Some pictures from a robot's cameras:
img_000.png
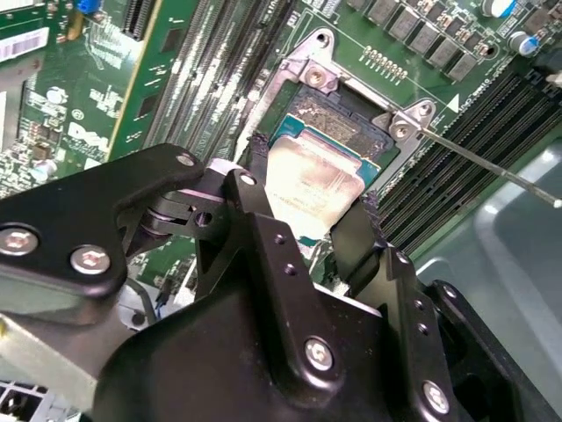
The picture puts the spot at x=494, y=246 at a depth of 0.172 meters.
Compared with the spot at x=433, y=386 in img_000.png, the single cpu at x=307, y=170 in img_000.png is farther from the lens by 0.073 meters.
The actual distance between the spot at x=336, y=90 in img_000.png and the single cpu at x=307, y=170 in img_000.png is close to 0.041 meters.
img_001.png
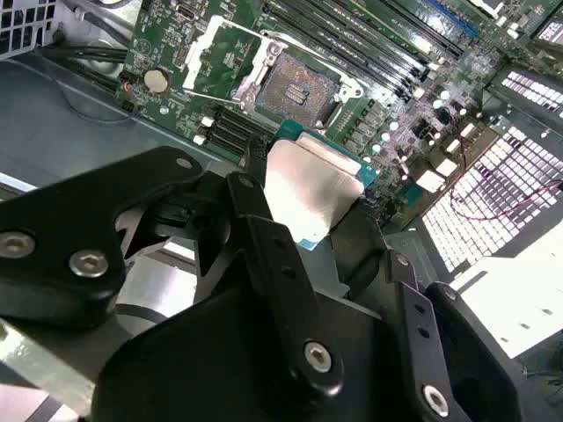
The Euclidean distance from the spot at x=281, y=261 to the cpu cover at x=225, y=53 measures 0.263 meters.
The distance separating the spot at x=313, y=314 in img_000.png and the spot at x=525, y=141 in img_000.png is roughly 0.150 meters.
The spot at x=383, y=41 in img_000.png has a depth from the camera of 0.141 meters.
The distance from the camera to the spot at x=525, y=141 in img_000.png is 0.161 meters.
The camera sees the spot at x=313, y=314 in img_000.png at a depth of 0.070 meters.
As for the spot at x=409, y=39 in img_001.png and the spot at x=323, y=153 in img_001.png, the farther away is the spot at x=409, y=39 in img_001.png.
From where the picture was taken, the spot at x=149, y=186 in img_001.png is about 0.087 meters away.
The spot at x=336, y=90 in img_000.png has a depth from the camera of 0.153 meters.
